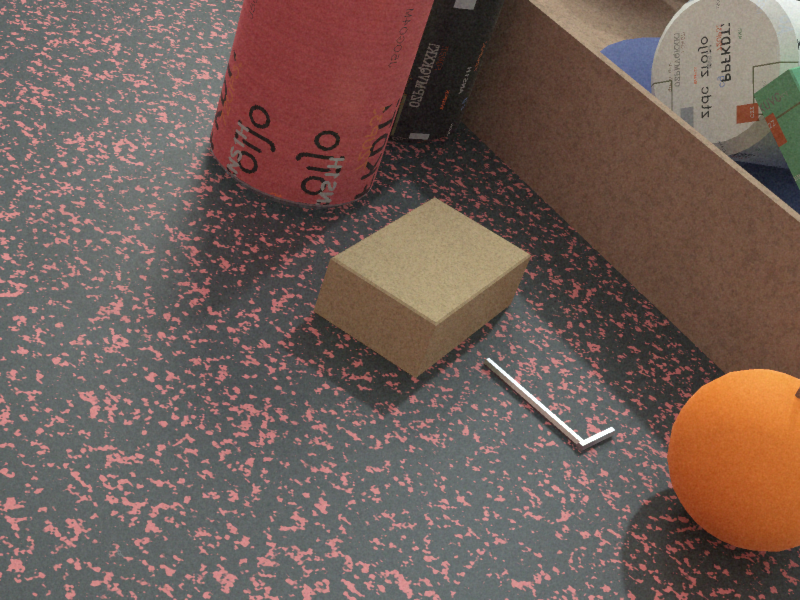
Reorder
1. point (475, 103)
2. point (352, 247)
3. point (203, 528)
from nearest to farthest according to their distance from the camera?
point (203, 528) → point (352, 247) → point (475, 103)

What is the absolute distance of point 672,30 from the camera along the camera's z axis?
688mm

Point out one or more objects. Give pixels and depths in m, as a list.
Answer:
- hex key (545, 411): 0.513 m

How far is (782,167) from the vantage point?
2.362 feet

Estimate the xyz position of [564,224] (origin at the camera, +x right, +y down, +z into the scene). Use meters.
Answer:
(0.076, -0.035, 0.639)

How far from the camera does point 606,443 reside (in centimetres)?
51.3

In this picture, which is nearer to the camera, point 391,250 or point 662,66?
point 391,250

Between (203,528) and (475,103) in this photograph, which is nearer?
(203,528)

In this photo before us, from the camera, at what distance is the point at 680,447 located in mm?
473

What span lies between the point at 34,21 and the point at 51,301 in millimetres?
213

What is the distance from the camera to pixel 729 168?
0.56m

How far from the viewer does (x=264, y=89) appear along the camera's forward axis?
1.814 feet

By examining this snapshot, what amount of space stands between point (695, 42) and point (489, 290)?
0.22 meters

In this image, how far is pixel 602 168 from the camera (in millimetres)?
618

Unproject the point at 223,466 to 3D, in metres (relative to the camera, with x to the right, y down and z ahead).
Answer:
(-0.057, 0.054, 0.444)

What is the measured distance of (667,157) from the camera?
58.7cm

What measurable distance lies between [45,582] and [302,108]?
235mm

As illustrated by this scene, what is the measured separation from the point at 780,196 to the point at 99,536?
17.28 inches
